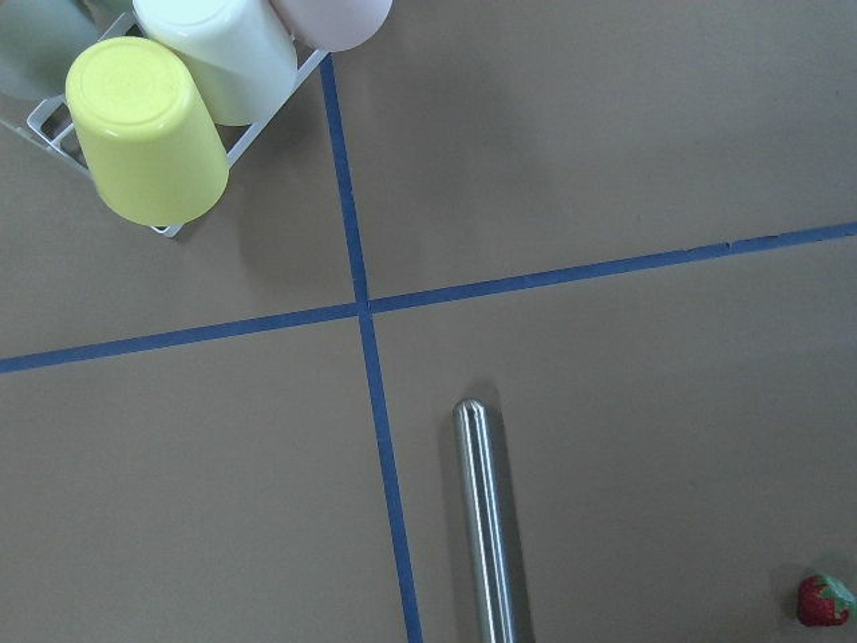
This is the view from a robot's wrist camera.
**Question:** Treating the picture as a map oriented with north at the top, which is further south: the cup seen at <233, 43> or the metal rod seen at <472, 414>?
1) the cup 2) the metal rod
**Answer:** 2)

**Question:** If the camera wanted to lean toward the cup seen at <233, 43>, which way would it lean, right or left?
1) right 2) left
**Answer:** 2)

**Question:** Which way would a fan aimed from the metal rod seen at <472, 414> at the cup seen at <233, 43> push the air, right or left as seen by the camera?
1) right 2) left
**Answer:** 2)

**Question:** Would the left-right distance between the yellow tumbler seen at <147, 134> and the metal rod seen at <472, 414> start shrinking if the yellow tumbler seen at <147, 134> rolled toward the left of the picture?
1) no 2) yes
**Answer:** 1)

